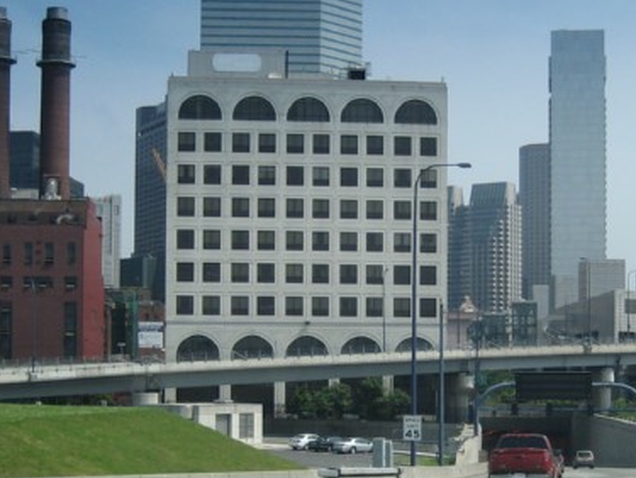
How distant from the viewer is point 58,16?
7563 cm

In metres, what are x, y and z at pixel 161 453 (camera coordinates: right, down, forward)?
(-5.46, 7.51, 41.96)

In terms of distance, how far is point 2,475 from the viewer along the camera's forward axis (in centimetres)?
3023

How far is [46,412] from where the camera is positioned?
42592 millimetres

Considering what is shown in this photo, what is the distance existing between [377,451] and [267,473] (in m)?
16.2

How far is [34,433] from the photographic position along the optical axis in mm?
35741

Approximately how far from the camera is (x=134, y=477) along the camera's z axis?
25.9m

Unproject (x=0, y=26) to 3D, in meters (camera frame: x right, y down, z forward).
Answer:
(-7.88, -5.26, 31.14)

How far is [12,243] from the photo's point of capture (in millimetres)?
76327

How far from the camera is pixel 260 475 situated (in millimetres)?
33492

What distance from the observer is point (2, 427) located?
3471 cm

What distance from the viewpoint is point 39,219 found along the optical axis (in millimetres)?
81148

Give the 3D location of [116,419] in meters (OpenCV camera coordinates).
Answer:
(-7.37, 6.61, 44.03)
